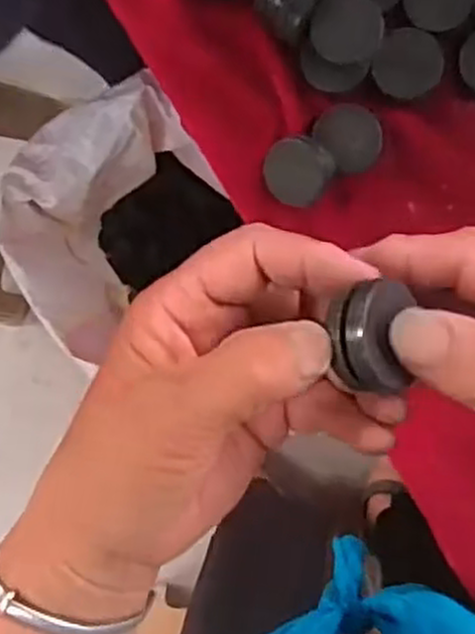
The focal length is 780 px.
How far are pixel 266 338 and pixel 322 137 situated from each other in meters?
0.18

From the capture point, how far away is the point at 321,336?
22.3 cm

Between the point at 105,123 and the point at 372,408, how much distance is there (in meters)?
0.53

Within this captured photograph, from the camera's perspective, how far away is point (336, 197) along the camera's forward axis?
1.280ft

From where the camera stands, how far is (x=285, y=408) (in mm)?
270

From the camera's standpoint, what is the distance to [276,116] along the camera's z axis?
0.38 meters

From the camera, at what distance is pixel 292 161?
1.227 feet

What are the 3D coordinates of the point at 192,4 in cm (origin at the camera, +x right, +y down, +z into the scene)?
(-2.2, -15.8, 38.6)

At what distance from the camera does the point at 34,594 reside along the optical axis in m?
0.24

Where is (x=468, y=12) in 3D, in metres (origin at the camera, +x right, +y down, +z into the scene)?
(0.108, -0.142, 0.356)

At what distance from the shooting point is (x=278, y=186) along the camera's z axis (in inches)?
14.94

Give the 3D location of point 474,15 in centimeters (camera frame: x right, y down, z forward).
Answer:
(11.1, -14.1, 35.6)

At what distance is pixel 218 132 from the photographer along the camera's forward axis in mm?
393

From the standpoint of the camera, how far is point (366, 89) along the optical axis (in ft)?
1.21
